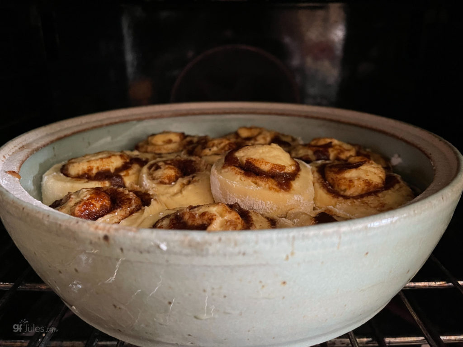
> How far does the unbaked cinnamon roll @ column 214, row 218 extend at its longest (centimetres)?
Approx. 6.0 cm.
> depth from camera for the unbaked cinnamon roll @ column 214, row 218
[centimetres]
Approx. 29.4 cm.
